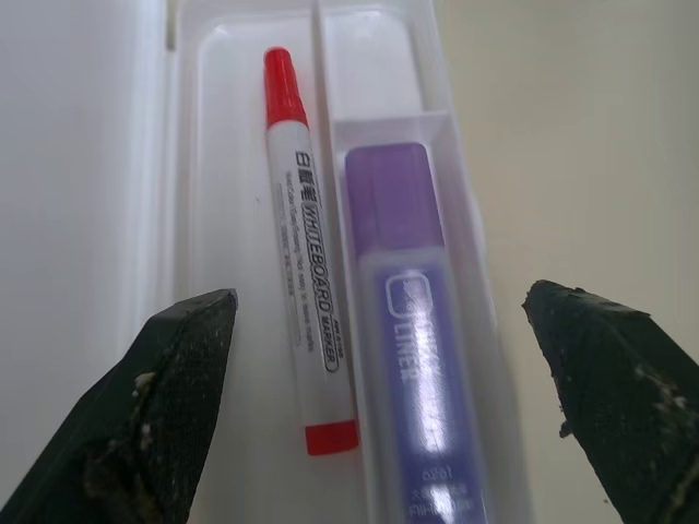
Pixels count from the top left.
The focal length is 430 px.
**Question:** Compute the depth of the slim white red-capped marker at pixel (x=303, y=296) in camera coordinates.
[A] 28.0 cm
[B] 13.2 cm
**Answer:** B

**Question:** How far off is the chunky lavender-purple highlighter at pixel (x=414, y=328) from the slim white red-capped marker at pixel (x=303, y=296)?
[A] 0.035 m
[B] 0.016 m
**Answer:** A

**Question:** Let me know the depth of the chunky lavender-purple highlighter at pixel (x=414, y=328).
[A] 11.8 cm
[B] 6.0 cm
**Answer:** A

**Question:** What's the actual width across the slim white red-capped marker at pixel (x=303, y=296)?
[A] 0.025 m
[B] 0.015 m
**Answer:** B

